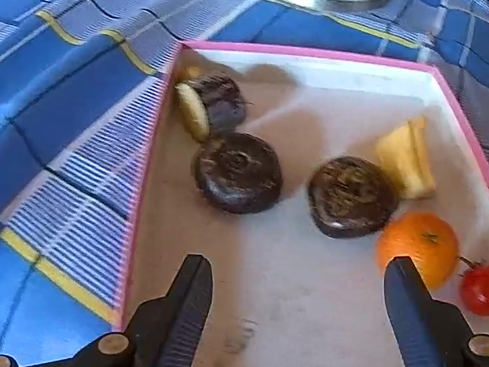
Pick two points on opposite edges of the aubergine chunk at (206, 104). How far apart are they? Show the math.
True size ≈ 3.7 cm
Opposite edges: (181, 114), (241, 92)
Size in pixels = √((241 − 181)² + (114 − 92)²) = 64 px
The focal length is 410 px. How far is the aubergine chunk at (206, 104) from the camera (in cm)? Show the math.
Depth = focal length × true size / size in pixels = 410 × 3.7 / 64 = 23.7 cm
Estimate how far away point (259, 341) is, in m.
0.167
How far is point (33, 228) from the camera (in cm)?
18.2
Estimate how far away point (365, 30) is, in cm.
36.7
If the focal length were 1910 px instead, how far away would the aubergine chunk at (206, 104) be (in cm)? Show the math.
Depth = focal length × true size / size in pixels = 1910 × 3.7 / 64 = 110.4 cm
